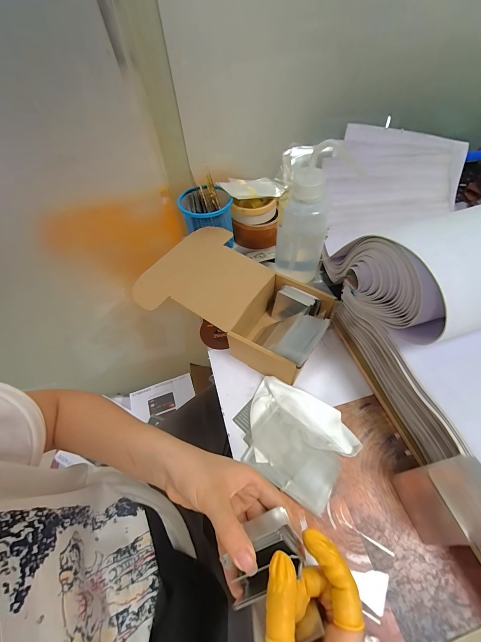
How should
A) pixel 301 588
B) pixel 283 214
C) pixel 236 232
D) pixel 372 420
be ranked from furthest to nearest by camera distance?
pixel 236 232, pixel 283 214, pixel 372 420, pixel 301 588

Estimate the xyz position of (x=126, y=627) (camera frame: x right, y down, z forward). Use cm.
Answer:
(-11.6, 31.0, 26.8)

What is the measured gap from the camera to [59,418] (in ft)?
1.087

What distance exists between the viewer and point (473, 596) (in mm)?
230

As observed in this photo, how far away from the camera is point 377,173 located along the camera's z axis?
46.6 cm

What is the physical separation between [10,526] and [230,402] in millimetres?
220

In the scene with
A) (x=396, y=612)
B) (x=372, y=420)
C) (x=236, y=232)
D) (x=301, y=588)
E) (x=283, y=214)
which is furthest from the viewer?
(x=236, y=232)

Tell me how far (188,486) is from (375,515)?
0.625 ft

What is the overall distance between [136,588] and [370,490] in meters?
0.278

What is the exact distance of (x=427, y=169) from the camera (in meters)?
0.469

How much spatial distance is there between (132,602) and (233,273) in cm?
39.7

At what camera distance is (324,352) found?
371 millimetres

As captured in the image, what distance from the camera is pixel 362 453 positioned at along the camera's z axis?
298 mm

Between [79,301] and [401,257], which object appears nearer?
[401,257]

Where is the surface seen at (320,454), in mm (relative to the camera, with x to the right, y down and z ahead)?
(88, 147, 291)

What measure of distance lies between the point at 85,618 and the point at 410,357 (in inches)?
14.56

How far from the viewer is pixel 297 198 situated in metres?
0.344

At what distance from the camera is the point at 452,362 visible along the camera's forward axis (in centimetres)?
26.7

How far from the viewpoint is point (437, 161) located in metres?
0.465

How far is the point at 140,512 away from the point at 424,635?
12.17 inches

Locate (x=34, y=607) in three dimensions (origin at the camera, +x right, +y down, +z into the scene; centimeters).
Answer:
(-14.7, 20.5, 18.9)

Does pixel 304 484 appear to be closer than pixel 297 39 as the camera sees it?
Yes

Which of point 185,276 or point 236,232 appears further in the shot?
point 236,232
